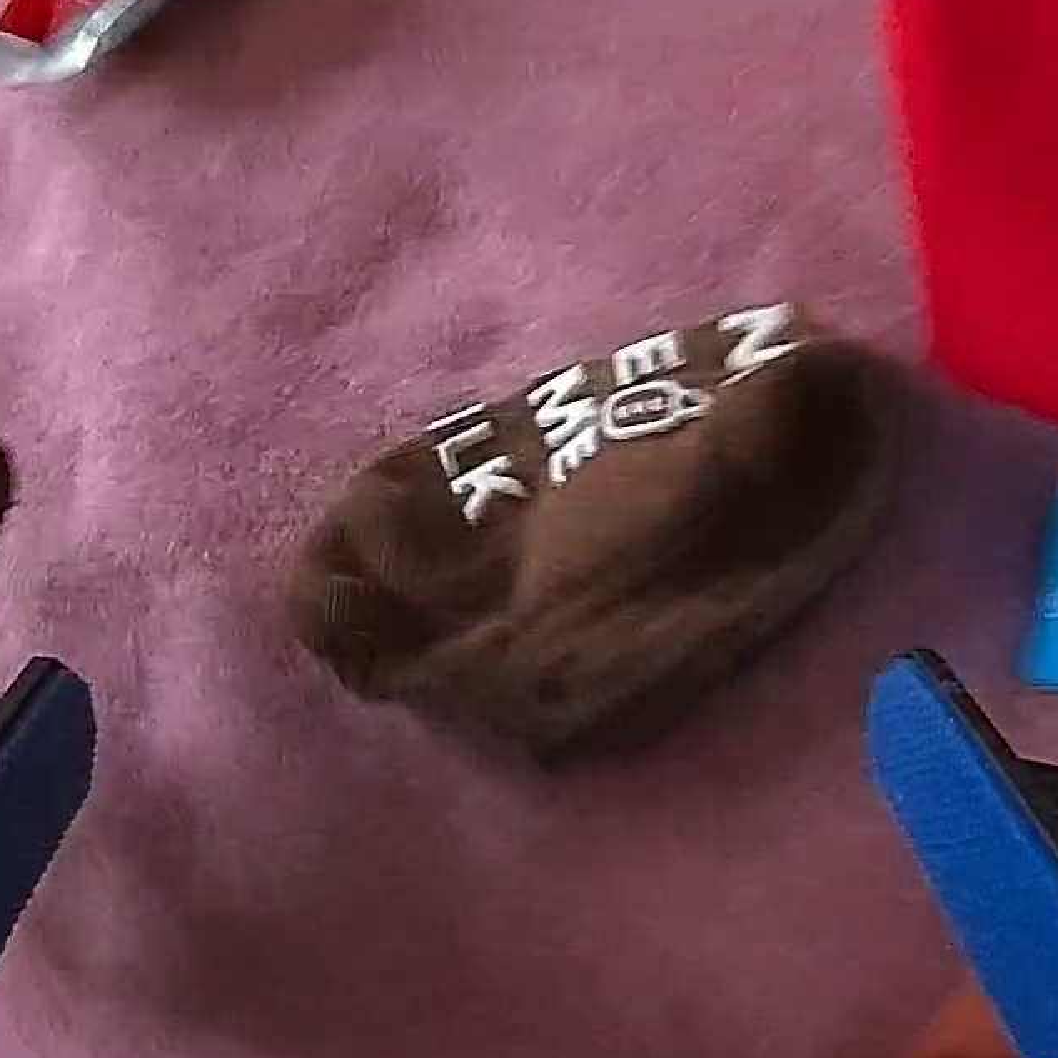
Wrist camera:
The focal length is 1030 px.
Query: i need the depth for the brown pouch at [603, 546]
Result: 149 millimeters
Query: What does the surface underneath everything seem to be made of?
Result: Soft, fleecy fabric
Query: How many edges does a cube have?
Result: 12 edges
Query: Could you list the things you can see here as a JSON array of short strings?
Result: ["brown fabric item with white lettering", "pink fuzzy cloth", "two blue gripper fingers", "red object at the right", "light blue object at the right edge", "shiny silver object at the top left", "red object at the top left corner", "orange patch at the bottom right", "dark object at the left edge"]
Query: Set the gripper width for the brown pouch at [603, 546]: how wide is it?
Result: 59 millimeters
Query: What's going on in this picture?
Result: A gripper's open fingers are positioned around a crumpled brown item with white lettering that lies on a fuzzy surface, with a few other colourful objects at the edges.
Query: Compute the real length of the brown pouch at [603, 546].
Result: 96 millimeters
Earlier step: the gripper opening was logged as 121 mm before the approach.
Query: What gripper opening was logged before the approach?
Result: 121 mm
